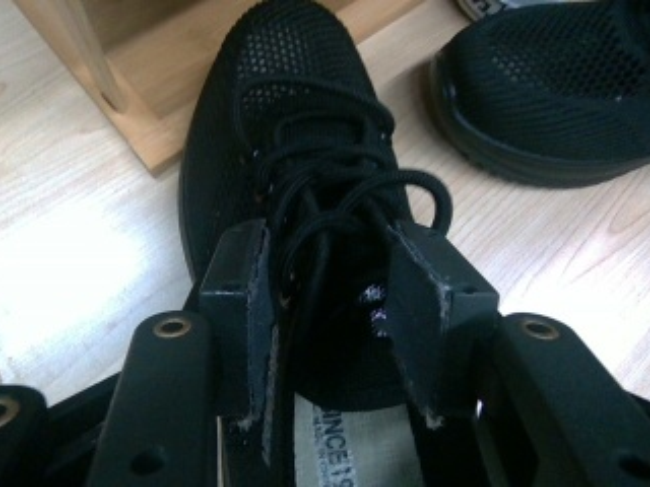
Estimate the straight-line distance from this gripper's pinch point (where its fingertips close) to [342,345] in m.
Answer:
0.029

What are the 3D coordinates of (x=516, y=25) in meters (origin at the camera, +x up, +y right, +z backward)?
(0.104, 0.091, -0.218)

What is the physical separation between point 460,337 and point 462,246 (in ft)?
0.559

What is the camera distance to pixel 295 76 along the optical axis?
160 mm

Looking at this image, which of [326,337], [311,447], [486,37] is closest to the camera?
[326,337]

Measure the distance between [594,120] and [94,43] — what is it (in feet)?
0.760

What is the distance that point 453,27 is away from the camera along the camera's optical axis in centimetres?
28.7

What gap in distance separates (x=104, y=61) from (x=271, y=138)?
96 mm

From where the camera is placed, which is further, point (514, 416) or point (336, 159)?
point (336, 159)

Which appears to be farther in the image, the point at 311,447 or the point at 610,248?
the point at 610,248

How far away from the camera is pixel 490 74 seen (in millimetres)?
212

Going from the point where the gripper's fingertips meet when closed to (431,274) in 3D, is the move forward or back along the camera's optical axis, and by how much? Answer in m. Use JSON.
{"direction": "back", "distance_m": 0.032}

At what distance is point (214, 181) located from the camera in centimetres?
17.7

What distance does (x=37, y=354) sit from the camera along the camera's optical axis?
0.624ft

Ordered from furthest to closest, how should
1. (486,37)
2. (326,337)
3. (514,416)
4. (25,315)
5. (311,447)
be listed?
(486,37)
(25,315)
(311,447)
(326,337)
(514,416)

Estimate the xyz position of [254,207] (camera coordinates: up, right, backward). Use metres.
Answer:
(0.013, -0.026, -0.159)

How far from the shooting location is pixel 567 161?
227 millimetres

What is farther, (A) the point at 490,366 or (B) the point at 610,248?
(B) the point at 610,248

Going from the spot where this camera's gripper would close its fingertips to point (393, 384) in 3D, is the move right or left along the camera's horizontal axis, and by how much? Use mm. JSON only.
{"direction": "right", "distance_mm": 21}

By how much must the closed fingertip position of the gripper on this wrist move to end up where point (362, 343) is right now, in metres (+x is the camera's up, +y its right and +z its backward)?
(-0.022, 0.011, -0.017)

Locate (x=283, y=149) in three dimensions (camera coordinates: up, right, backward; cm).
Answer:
(3.2, -1.4, -14.9)

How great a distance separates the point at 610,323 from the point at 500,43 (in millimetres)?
154

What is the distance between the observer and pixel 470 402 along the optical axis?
8.3 centimetres

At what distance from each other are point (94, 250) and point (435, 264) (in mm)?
182

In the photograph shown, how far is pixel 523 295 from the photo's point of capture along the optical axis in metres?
0.238

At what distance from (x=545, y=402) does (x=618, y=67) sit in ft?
0.726

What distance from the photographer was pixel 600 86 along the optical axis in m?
0.219
